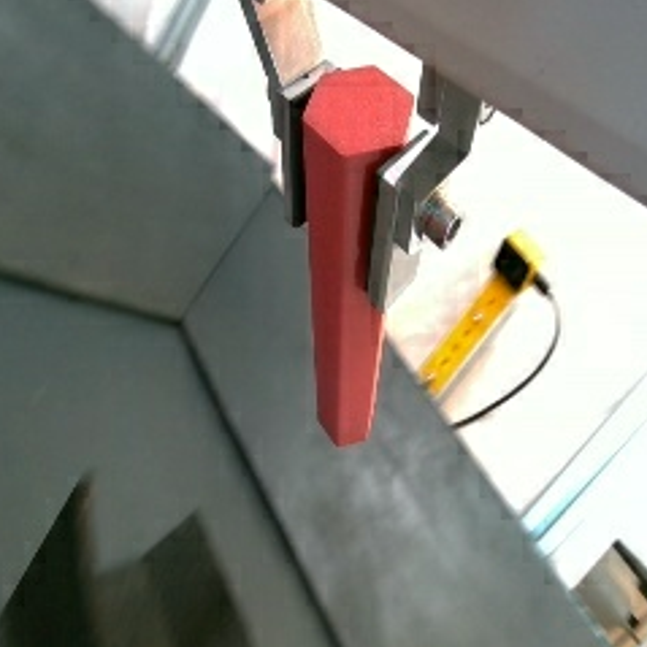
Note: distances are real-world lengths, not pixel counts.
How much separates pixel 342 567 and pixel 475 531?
136mm

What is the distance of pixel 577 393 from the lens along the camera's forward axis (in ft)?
1.64

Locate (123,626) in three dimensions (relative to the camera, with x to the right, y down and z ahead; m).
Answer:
(-0.112, 0.128, 0.233)

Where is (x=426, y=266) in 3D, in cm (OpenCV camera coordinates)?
(14.4, -6.0, 59.7)

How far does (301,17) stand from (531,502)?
0.50m

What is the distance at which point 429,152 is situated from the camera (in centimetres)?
10.7

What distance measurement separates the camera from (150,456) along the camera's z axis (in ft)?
1.11

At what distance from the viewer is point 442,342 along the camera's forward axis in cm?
53.8

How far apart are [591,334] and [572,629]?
0.25 metres

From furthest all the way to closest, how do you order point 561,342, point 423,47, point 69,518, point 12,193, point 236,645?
point 561,342 → point 12,193 → point 236,645 → point 69,518 → point 423,47

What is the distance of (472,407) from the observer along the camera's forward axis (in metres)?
0.56

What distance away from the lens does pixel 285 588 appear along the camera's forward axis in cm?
36.0

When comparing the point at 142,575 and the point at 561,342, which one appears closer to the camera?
the point at 142,575

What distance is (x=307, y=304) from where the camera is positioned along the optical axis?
51.9cm

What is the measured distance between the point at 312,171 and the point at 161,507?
26.3 cm

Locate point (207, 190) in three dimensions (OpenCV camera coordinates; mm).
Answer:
(-141, -121, 514)

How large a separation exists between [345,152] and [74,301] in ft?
1.18

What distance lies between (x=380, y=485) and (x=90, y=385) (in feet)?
0.89

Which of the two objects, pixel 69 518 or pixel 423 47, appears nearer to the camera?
pixel 423 47

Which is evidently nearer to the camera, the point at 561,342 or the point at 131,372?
the point at 131,372

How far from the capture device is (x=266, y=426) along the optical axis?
43.8 cm

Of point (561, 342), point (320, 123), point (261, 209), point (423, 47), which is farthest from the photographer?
point (261, 209)

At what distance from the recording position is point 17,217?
338 mm
